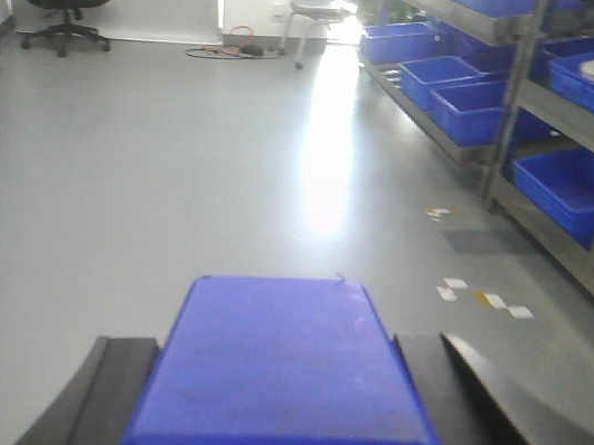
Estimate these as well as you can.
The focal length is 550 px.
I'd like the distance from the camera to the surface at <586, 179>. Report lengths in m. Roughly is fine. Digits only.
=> 2.2
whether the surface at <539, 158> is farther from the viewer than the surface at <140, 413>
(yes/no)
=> Yes.
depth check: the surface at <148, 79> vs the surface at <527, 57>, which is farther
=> surface at <148, 79>
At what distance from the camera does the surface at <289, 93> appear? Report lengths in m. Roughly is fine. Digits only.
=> 3.6
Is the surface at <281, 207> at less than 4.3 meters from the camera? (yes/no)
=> Yes.
